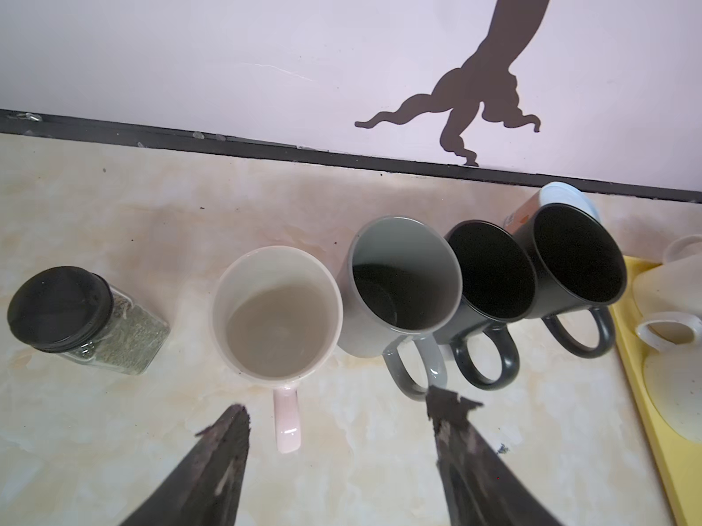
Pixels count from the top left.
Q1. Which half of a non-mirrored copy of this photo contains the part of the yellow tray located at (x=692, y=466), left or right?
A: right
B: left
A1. A

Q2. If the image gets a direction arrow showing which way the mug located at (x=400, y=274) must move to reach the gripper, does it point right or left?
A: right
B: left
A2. B

